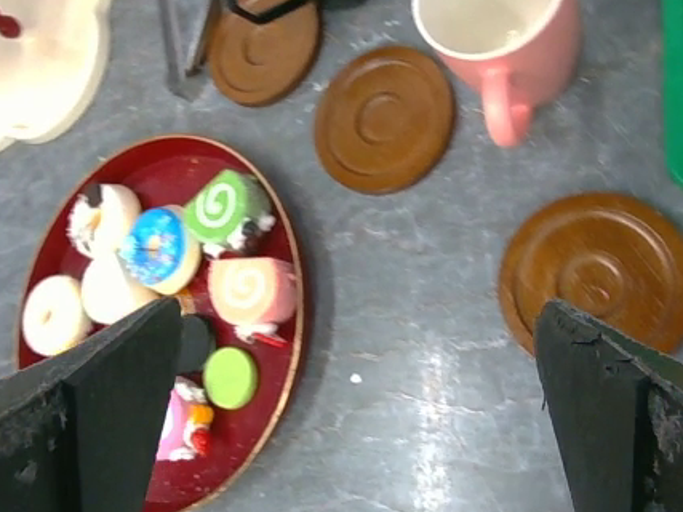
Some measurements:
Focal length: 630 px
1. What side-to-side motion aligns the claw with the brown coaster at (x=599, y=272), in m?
That's 0.141 m to the right.
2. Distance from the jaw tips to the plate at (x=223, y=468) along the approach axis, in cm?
7.9 cm more.
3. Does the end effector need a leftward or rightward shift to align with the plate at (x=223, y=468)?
Should be left.
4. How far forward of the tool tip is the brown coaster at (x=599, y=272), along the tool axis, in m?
0.132 m forward.
